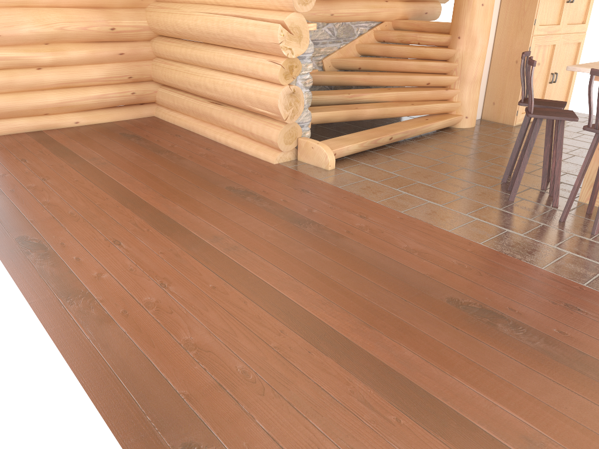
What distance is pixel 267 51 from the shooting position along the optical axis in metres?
5.68

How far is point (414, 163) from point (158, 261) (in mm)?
3491

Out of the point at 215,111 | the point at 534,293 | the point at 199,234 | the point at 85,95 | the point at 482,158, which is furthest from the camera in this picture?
the point at 85,95

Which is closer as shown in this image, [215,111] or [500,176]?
[500,176]

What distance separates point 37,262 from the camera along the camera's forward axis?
3.72 metres

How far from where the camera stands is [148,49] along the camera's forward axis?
7665 millimetres

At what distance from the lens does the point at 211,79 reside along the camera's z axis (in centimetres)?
662

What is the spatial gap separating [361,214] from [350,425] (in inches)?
99.6

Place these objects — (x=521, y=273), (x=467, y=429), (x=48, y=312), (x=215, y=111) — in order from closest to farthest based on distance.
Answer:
(x=467, y=429) < (x=48, y=312) < (x=521, y=273) < (x=215, y=111)

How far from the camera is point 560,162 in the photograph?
4828 mm

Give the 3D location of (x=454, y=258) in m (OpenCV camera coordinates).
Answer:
(1.18, 0.26, 3.94)

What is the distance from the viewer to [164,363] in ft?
9.05

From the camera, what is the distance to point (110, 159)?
19.6 ft

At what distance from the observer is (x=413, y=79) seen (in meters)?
7.51

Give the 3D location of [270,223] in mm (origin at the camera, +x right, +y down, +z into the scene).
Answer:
(-249, -13, 4458)

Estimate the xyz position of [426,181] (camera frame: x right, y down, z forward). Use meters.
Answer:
(1.36, -0.46, 5.55)

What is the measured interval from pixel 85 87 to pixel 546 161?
19.9ft

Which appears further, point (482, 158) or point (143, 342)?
point (482, 158)

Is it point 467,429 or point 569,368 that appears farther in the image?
point 569,368

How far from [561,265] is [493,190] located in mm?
1615

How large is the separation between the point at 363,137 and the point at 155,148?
259cm

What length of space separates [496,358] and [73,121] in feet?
21.5

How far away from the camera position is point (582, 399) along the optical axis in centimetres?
258
